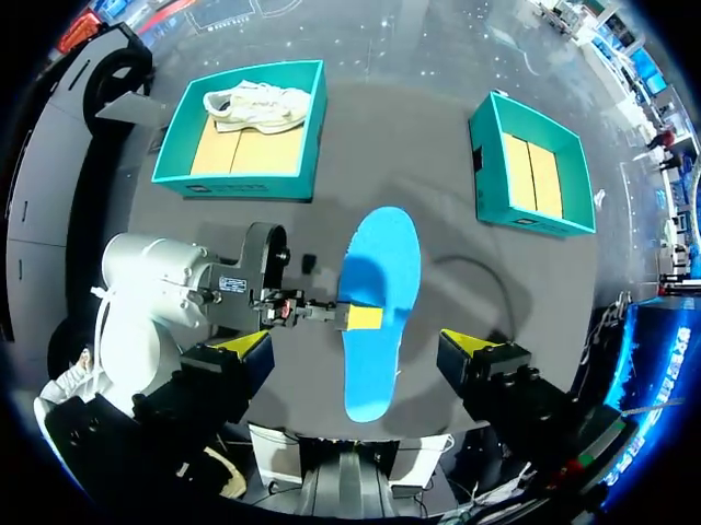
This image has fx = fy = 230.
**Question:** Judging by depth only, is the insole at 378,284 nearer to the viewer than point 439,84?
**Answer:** yes

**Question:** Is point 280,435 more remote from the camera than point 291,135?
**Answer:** yes

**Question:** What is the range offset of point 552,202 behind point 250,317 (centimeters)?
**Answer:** 31.6cm

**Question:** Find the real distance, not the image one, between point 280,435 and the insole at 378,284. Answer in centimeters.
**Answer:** 87.6cm

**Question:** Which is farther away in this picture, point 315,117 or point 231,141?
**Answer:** point 231,141

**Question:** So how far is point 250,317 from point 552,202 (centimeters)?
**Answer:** 80.0cm

